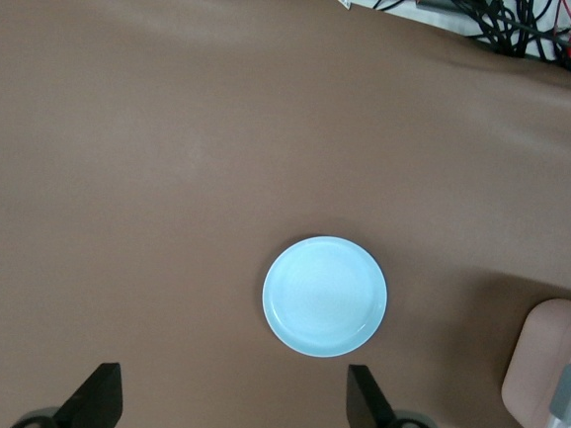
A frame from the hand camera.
[request] how far do the fingers have to go forward to get to the blue plate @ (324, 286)
Give it in centimetres.
[reply] 42.1cm
[request] Determine the left-right offset of the blue plate from the fingertips. Give it in centimetres.
[reply] right: 11.1cm
